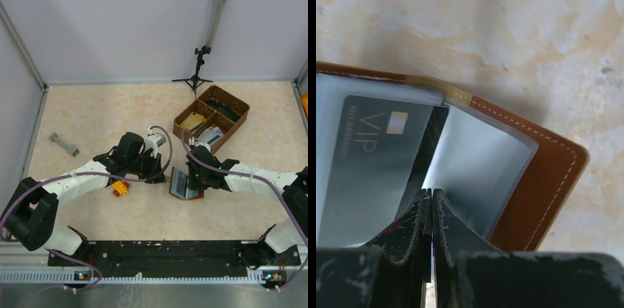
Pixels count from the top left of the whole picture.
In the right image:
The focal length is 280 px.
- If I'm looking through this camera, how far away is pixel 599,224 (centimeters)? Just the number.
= 15.9
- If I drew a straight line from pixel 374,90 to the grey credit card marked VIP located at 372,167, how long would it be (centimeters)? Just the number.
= 3.7
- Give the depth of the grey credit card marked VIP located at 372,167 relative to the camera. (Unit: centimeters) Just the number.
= 12.7
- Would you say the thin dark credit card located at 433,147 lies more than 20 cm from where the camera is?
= Nope.
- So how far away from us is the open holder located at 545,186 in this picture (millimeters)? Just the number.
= 128
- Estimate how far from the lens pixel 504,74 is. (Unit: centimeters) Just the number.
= 13.8
